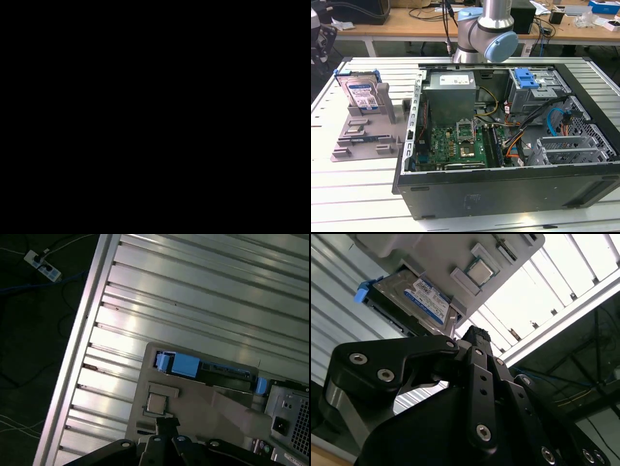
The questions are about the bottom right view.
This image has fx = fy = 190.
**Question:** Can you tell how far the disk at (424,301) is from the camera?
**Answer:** 243 mm

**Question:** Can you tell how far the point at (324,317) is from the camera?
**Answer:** 367 mm

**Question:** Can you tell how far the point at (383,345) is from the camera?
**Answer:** 85 mm

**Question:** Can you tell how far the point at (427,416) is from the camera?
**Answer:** 69 mm

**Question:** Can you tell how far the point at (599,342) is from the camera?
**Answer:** 1284 mm

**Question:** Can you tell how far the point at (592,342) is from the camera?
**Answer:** 1272 mm

